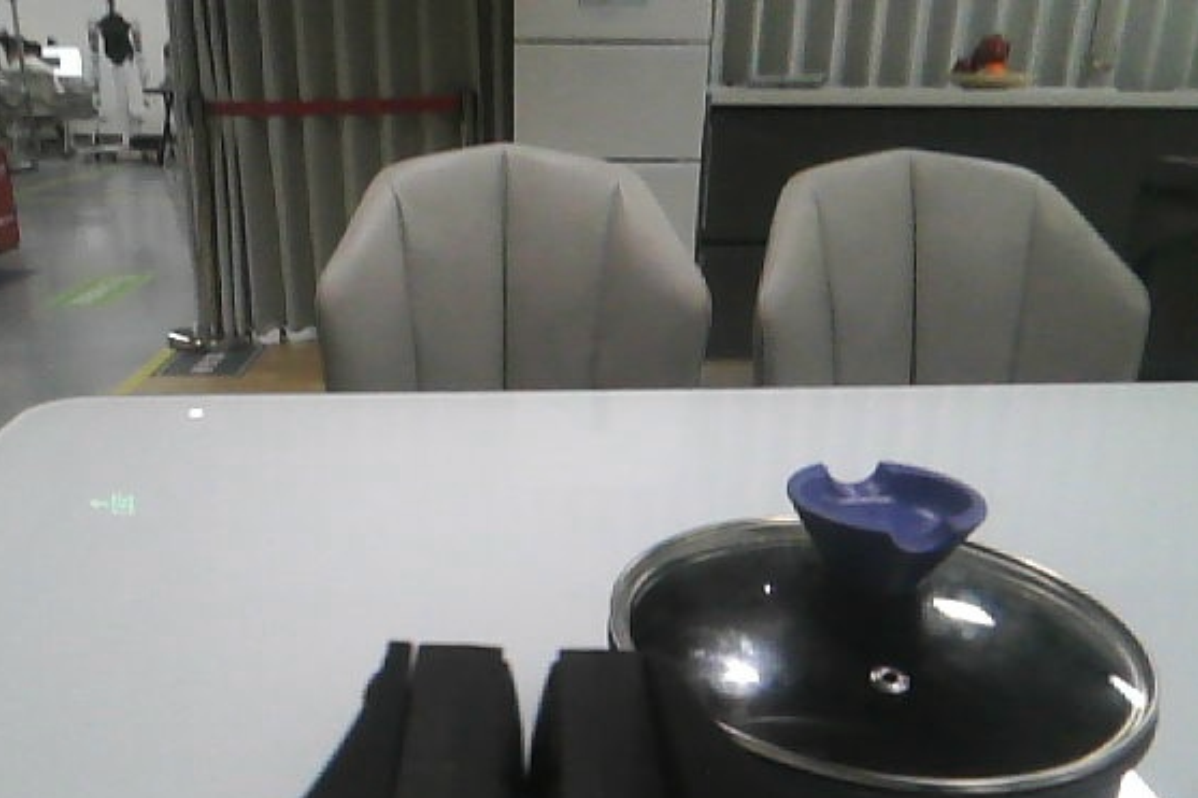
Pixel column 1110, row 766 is 3.7 in above the table.
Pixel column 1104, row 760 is 3.8 in above the table.
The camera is 10.7 in above the table.
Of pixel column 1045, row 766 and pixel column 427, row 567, pixel column 427, row 567 is lower.
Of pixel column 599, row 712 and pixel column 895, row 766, pixel column 895, row 766 is lower.
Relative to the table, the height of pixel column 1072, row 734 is 3.8 in.
